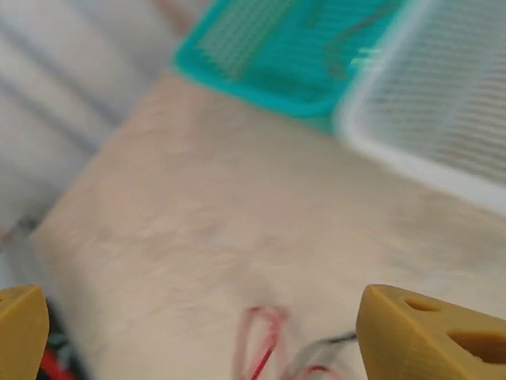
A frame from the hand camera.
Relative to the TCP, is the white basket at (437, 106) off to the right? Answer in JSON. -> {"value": true}
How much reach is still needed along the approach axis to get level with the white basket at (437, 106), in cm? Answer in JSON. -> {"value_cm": 29.7}
